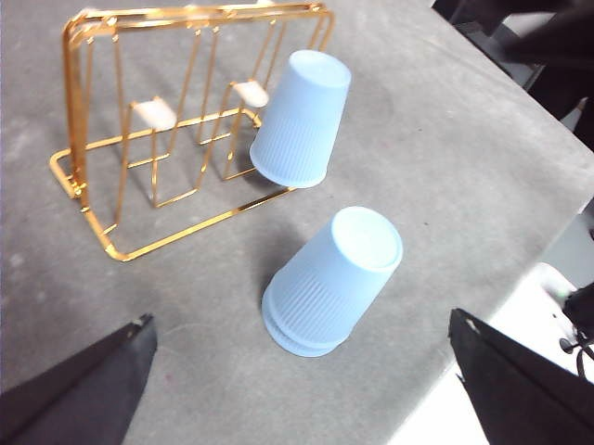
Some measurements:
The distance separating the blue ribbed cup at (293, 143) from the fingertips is 28.1 centimetres.
